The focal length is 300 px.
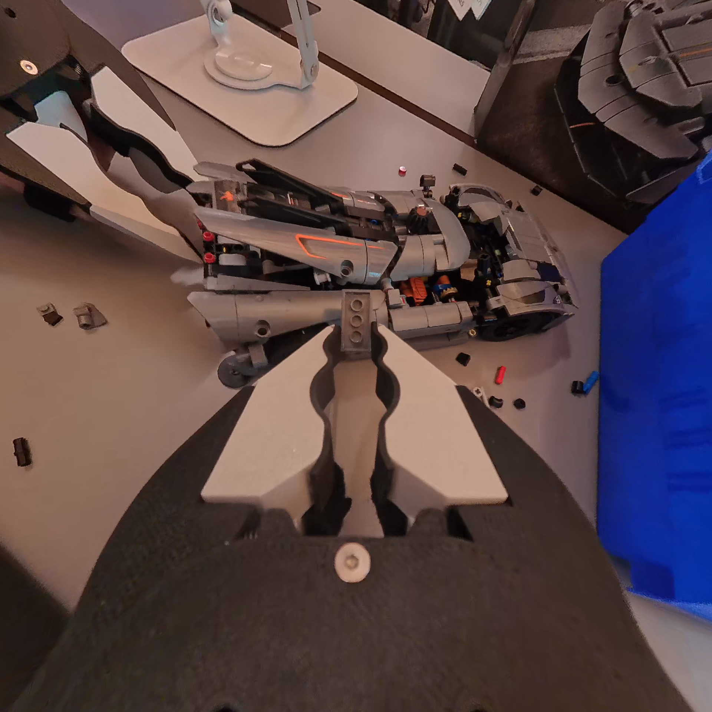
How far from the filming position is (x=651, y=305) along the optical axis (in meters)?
0.218

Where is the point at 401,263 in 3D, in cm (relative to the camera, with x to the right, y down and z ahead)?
(2.7, -5.5, 17.7)

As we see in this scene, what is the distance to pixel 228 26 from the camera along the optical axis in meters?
0.370

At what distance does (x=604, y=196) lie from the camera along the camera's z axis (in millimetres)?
316

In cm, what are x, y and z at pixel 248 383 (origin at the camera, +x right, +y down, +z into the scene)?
(-7.4, 1.9, 20.6)

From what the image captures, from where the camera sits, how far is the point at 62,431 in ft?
0.588

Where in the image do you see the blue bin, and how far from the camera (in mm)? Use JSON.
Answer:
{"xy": [655, 385], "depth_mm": 192}

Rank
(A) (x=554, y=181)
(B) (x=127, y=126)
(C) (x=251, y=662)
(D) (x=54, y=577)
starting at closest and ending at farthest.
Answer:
(C) (x=251, y=662)
(D) (x=54, y=577)
(B) (x=127, y=126)
(A) (x=554, y=181)

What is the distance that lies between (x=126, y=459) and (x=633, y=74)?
0.477 meters

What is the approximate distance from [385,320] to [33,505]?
0.221 meters

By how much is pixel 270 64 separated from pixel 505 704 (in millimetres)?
499

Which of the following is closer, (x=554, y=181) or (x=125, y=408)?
(x=125, y=408)

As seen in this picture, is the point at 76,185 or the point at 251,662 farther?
the point at 76,185

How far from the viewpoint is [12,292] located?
208 mm

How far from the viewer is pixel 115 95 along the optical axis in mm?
178

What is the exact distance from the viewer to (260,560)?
4.9 centimetres

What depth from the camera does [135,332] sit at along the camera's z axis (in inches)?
8.24

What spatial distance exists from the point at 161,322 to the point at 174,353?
0.089ft
